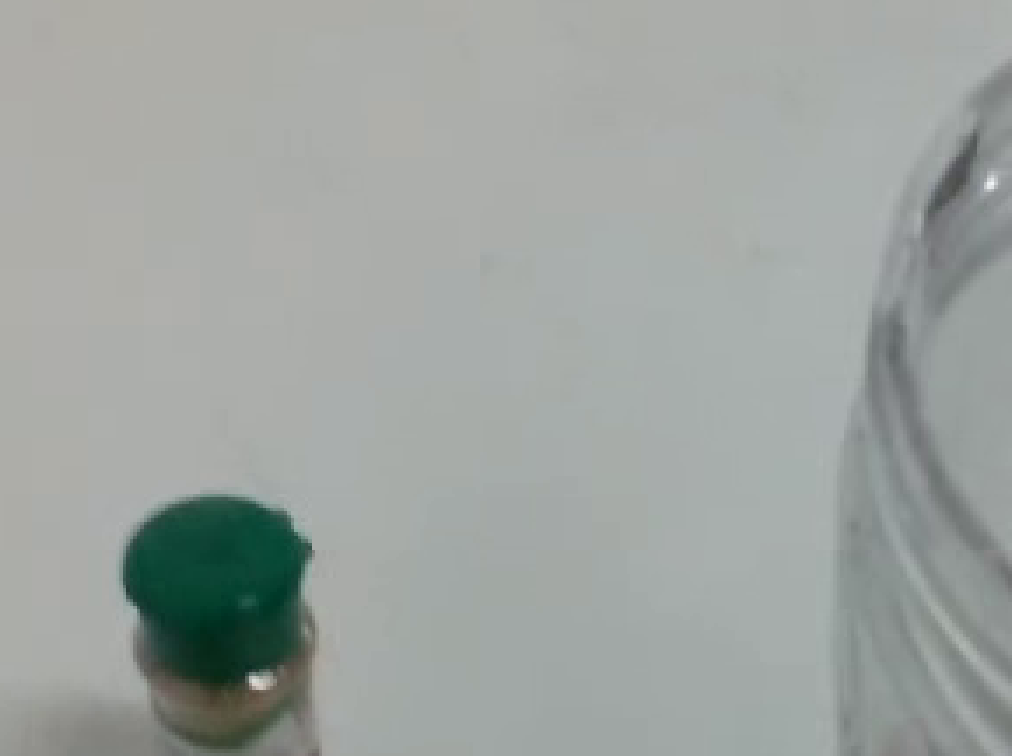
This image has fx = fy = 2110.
the green cap width across:
3 cm.
the green cap distance to camera:
44 cm.
